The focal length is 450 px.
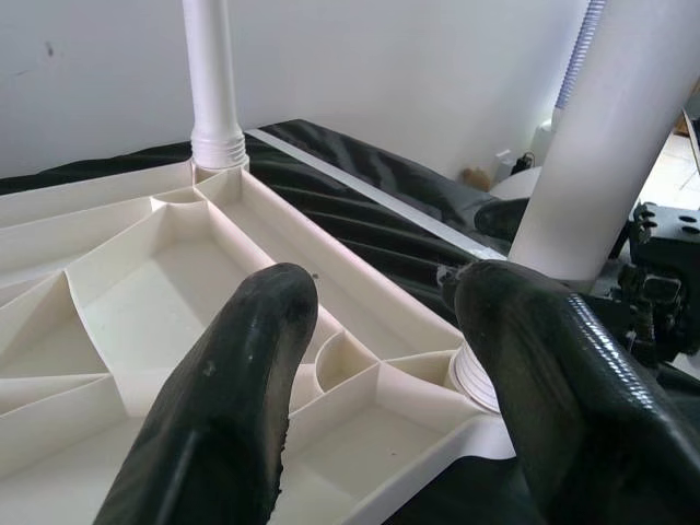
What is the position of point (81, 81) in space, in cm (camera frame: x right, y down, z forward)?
(-26.0, -17.5, 42.2)

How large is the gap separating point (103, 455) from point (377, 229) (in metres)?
0.263

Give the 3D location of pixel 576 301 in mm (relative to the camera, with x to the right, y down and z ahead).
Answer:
(36, 6, 71)

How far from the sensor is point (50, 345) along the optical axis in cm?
22.4

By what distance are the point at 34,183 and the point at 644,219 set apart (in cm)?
45.3

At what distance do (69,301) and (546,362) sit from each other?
25.5 cm

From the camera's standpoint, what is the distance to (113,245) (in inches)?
11.28

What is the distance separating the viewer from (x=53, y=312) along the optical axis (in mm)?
235

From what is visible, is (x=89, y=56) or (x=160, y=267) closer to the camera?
(x=160, y=267)

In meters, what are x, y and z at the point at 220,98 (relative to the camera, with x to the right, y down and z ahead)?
(-0.109, -0.135, 0.361)

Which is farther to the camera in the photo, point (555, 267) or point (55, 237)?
point (55, 237)

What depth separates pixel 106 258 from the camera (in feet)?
0.915

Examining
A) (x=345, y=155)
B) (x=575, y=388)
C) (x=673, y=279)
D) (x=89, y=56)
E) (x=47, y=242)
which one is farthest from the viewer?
(x=345, y=155)

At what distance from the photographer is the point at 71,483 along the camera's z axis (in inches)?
7.39

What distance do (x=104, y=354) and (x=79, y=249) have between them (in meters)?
0.099

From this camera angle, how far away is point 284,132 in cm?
58.0

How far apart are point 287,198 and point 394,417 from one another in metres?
0.251

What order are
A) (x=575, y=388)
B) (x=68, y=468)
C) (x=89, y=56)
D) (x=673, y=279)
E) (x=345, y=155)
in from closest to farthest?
(x=575, y=388), (x=673, y=279), (x=68, y=468), (x=89, y=56), (x=345, y=155)

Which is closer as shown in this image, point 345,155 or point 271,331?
point 271,331

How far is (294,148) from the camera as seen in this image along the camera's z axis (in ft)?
1.756

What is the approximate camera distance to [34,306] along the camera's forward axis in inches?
9.12

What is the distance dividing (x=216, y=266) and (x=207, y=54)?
0.168 meters

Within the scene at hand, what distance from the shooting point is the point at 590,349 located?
0.203ft
